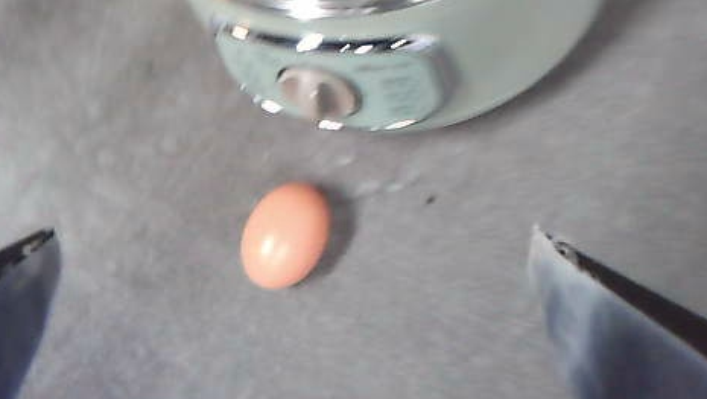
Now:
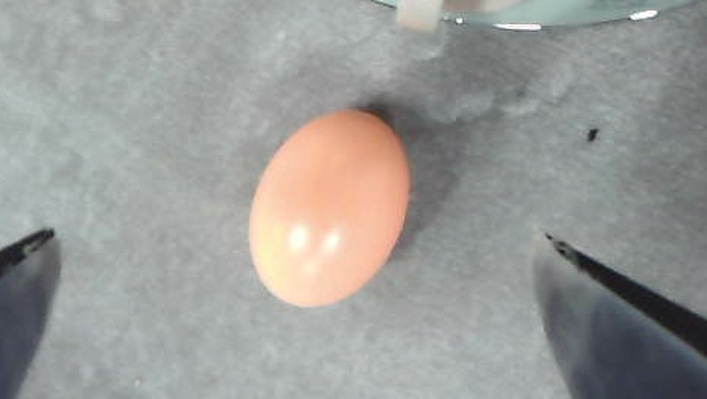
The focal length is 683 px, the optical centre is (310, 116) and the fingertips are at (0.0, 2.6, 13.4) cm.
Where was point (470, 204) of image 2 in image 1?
[367, 240]
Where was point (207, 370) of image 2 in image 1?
[213, 345]
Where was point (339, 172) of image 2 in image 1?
[290, 210]
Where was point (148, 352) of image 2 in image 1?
[178, 338]
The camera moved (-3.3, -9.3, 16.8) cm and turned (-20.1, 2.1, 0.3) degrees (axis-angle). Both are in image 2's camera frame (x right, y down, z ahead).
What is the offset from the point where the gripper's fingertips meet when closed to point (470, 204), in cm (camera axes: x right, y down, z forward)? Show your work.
Same point in image 1: (367, 240)
Lens distortion: small
With the camera's turn undone = (367, 240) rotated by (20.1, -2.1, -0.3) degrees = (342, -2)
Shift in y = -2 - 204 = -206 px
Pixels from centre = -2 - 116 = -118 px
Depth = (focal length × move down - pixels from centre × move ahead) / shift = (683 × (-9.3) - (-118) × 16.8) / (-206) = (-6351.9 - (-1982.4)) / (-206) = -4369.5 / (-206) = 21.2 cm
Right of the camera = (x - centre x) × depth / focal length = (470 - 310) × 21.2 / 683 = 5.0 cm
Down from the camera = (y - centre y) × depth / focal length = (204 - 116) × 21.2 / 683 = 2.7 cm
From the fingertips = (right, down, depth) - fingertips = (5.0, 2.7, 21.2) - (0.0, 2.6, 13.4) = (5.0, 0.1, 7.8) cm
Between the fingers? no
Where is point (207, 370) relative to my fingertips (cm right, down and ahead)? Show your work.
Same point in image 1: (213, 345)
Lens distortion: small
With the camera's turn undone = (213, 345) rotated by (20.1, -2.1, -0.3) degrees = (193, 98)
Shift in y = 98 - 370 = -272 px
Pixels from centre = 98 - 116 = -18 px
Depth = (focal length × move down - pixels from centre × move ahead) / shift = (683 × (-9.3) - (-18) × 16.8) / (-272) = (-6351.9 - (-302.4)) / (-272) = -6049.5 / (-272) = 22.2 cm
Right of the camera = (x - centre x) × depth / focal length = (207 - 310) × 22.2 / 683 = -3.3 cm
Down from the camera = (y - centre y) × depth / focal length = (370 - 116) × 22.2 / 683 = 8.3 cm
From the fingertips = (right, down, depth) - fingertips = (-3.3, 8.3, 22.2) - (0.0, 2.6, 13.4) = (-3.3, 5.7, 8.8) cm
Between the fingers? no
